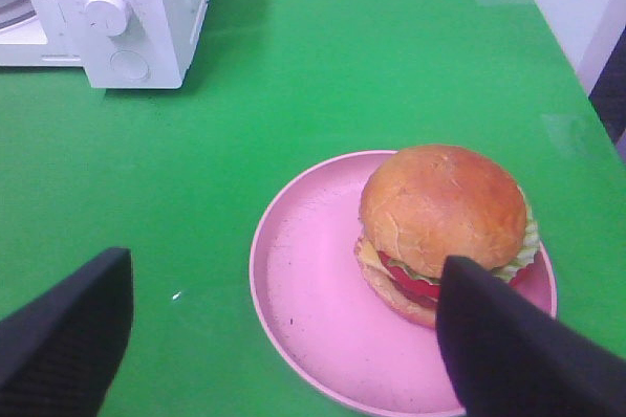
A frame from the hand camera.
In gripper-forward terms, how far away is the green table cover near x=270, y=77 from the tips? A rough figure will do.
445 millimetres.
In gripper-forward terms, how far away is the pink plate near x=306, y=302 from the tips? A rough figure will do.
215 millimetres.
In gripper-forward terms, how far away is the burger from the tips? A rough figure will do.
178 millimetres.
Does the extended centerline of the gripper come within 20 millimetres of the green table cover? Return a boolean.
False
